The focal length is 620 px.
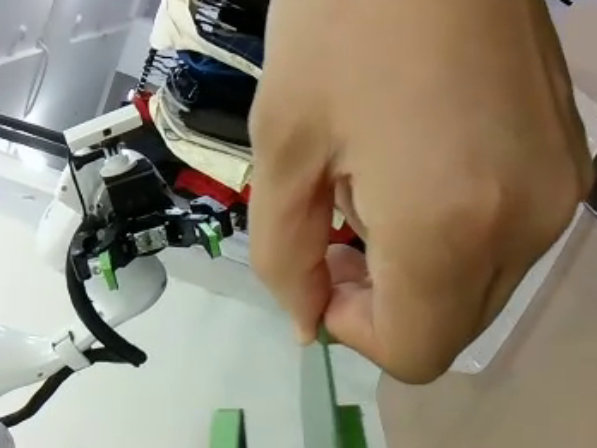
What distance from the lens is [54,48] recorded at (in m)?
4.23

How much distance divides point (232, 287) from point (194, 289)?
0.442ft

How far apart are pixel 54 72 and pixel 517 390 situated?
4.56 m

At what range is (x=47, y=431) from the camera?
2.03 meters

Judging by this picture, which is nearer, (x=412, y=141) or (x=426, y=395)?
(x=412, y=141)

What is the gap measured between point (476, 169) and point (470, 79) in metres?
0.02

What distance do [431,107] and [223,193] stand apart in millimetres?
1859

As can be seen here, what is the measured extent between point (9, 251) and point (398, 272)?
6.146ft

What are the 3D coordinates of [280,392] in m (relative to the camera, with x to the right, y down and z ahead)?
(-0.058, 0.549, 1.974)

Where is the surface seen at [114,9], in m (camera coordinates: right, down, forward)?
(-1.735, -2.070, 5.502)

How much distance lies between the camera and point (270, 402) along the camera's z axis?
1.99 metres

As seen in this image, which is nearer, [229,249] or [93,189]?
[93,189]

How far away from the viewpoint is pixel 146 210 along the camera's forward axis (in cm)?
59.1

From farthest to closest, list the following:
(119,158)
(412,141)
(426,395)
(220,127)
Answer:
(220,127)
(426,395)
(119,158)
(412,141)

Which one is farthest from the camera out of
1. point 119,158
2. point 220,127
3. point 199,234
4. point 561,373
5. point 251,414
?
point 251,414

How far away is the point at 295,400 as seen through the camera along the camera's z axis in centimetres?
199.0

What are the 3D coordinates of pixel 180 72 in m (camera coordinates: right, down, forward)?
(-0.346, -0.453, 1.790)

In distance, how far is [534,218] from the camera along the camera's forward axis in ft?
0.49

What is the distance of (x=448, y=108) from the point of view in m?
0.14

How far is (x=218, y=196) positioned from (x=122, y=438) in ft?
3.03

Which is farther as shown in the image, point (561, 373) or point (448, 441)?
point (448, 441)

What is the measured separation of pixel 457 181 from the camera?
14.4 centimetres

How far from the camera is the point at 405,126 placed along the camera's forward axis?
0.15 meters
